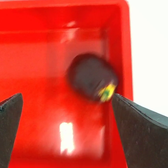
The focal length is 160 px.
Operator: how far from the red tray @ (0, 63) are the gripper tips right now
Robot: 220 mm
